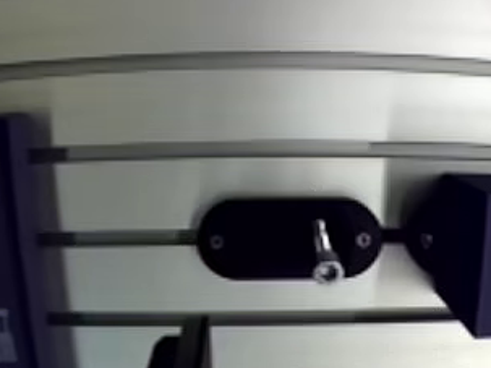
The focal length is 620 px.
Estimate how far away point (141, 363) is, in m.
0.377
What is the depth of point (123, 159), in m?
0.345
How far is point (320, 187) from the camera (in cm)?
35.0
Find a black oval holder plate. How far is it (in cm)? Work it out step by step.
Position in the image: (256, 231)
Endpoints: (198, 239), (381, 239)
Span in the image = 381 - 198 = 183 px
Real span ≈ 10.3 cm
Depth = focal length × real span / span in the image = 620 × 10.3 / 183 = 34.9 cm
